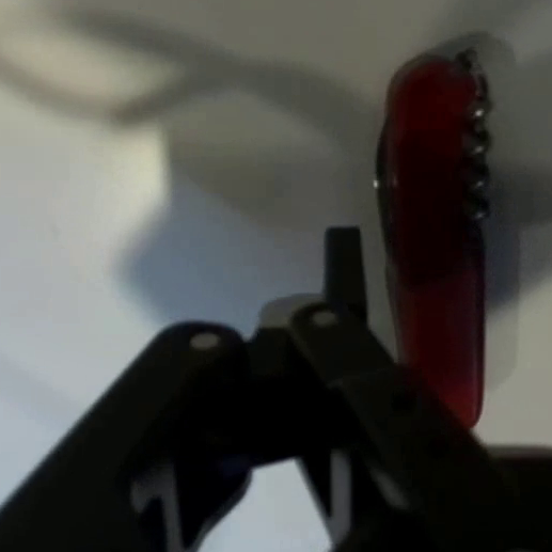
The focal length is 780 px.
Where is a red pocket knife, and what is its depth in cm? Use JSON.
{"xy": [432, 144], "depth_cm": 16.8}
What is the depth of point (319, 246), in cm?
18.7
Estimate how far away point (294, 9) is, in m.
0.17
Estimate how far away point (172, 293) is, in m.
0.19
